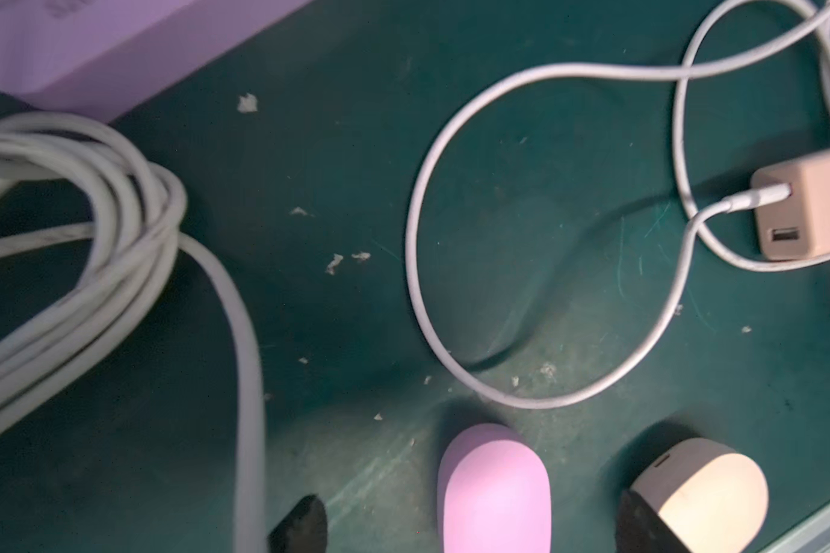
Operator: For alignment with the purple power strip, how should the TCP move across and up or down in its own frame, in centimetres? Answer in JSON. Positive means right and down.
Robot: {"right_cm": -10.2, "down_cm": -9.8}
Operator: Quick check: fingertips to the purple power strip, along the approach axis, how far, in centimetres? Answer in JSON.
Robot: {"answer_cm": 6.2}
